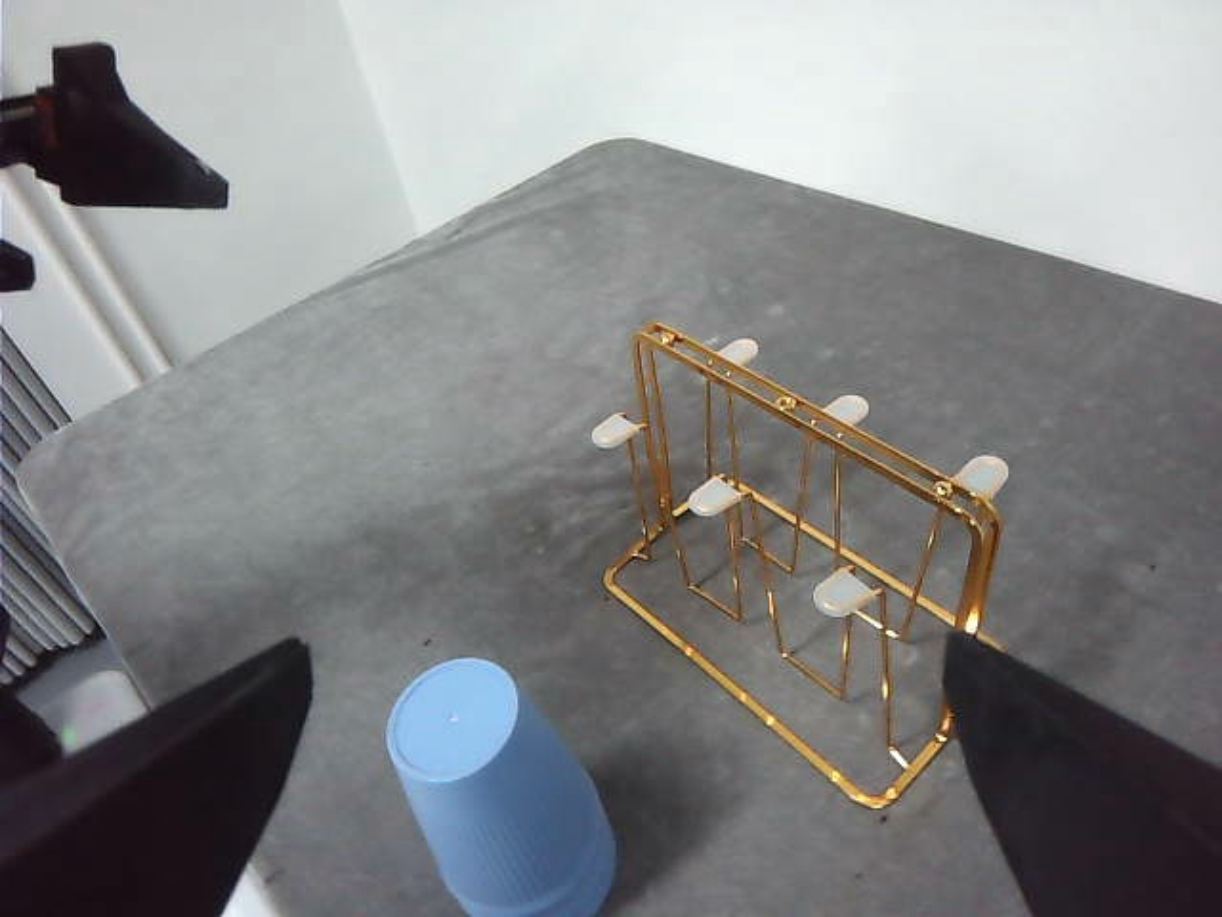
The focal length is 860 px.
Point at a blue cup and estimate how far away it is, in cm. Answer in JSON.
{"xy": [506, 807], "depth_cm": 35.9}
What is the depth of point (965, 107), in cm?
76.6
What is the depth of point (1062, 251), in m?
0.774
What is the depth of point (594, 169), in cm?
105.9
